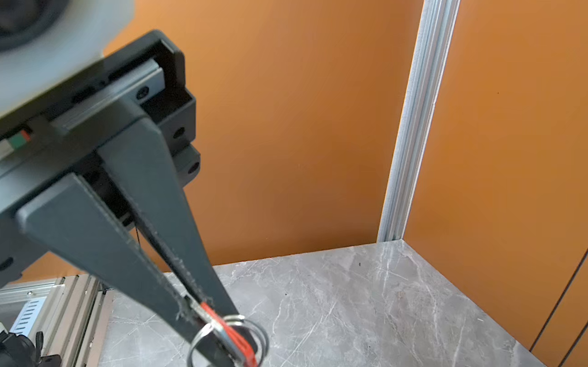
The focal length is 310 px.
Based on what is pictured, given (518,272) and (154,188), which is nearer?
(154,188)

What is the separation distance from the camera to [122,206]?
90 mm

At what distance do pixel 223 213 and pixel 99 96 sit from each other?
600 mm

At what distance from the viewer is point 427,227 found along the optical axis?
759 mm

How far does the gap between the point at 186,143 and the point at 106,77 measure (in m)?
0.047

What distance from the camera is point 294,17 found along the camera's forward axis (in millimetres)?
592

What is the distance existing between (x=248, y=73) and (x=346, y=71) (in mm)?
200

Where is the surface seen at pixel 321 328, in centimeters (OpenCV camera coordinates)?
(4.6, 24.5, 55.6)

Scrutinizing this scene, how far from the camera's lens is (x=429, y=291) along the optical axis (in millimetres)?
675

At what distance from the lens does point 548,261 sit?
541 millimetres

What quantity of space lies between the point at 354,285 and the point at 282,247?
19.0cm

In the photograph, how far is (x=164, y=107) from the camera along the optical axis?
0.118m

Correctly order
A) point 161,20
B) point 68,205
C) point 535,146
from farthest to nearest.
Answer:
point 535,146
point 161,20
point 68,205

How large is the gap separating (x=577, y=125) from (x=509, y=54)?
0.483 feet

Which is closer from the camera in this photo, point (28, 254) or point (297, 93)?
point (28, 254)

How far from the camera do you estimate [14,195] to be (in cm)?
7.0

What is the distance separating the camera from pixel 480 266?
0.642 meters

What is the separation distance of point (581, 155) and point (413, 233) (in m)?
0.351

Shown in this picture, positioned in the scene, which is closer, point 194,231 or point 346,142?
point 194,231

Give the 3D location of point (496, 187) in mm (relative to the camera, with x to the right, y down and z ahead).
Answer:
(336, 11, 608)

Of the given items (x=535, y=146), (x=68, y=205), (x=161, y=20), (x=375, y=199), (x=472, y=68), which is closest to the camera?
(x=68, y=205)

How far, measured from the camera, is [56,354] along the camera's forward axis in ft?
1.438

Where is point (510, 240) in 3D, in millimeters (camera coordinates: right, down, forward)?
(351, 93, 591)
